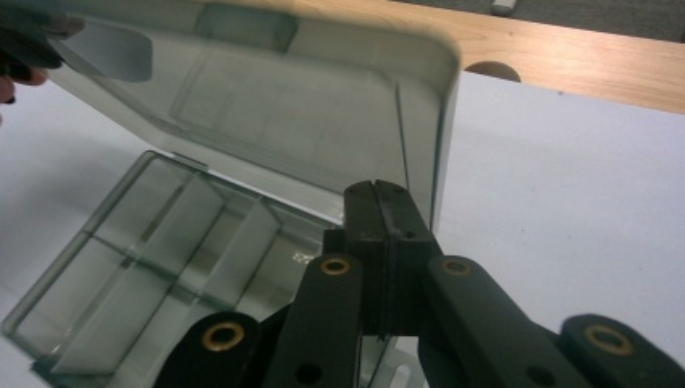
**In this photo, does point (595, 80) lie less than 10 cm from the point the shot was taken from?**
No.

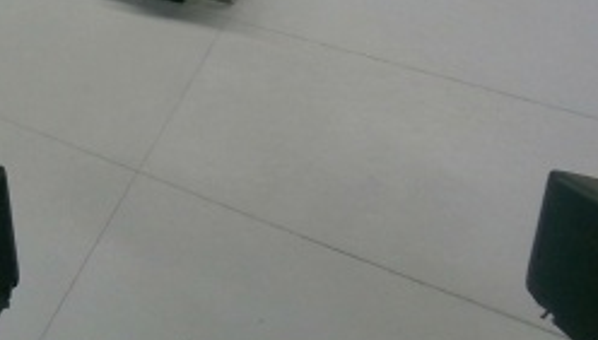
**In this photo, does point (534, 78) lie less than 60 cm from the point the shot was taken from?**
Yes.

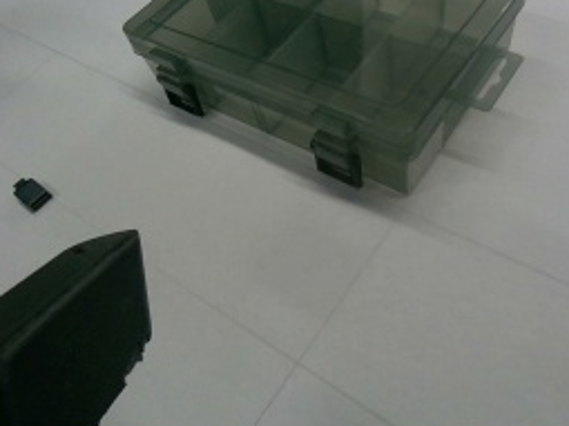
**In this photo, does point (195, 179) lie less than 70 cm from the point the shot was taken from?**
Yes.

